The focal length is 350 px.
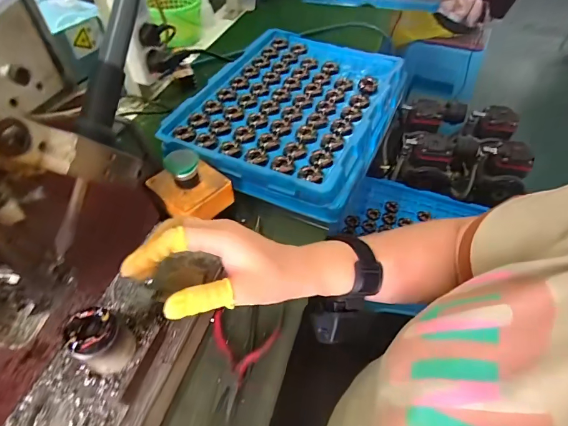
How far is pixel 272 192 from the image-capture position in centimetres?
44.1

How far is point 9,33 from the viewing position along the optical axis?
0.162 metres

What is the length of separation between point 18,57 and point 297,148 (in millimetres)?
343

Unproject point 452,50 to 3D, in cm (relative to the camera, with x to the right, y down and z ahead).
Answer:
(66.2, -64.2, 138.9)

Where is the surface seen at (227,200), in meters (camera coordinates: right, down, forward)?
(-0.069, -0.015, 0.424)

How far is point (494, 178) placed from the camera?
0.898 m

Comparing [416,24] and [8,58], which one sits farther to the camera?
[416,24]

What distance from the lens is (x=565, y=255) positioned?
9.05 inches

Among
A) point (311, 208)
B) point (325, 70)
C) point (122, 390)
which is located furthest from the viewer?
point (325, 70)

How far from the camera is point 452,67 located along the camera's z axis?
1520 mm

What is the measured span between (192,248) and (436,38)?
4.667ft

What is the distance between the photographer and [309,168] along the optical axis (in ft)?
1.470

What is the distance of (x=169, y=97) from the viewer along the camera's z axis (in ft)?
2.139

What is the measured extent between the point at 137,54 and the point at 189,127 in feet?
0.556

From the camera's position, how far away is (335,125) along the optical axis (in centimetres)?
50.7

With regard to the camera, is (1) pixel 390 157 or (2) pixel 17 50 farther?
(1) pixel 390 157

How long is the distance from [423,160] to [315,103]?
1.468 ft

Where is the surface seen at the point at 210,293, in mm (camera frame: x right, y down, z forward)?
(-54, 59, 257)

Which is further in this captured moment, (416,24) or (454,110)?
(416,24)

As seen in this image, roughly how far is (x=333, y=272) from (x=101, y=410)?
0.210 m

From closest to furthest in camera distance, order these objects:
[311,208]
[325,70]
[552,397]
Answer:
[552,397]
[311,208]
[325,70]

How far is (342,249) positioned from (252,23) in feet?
2.752

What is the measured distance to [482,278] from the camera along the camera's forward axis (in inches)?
11.33
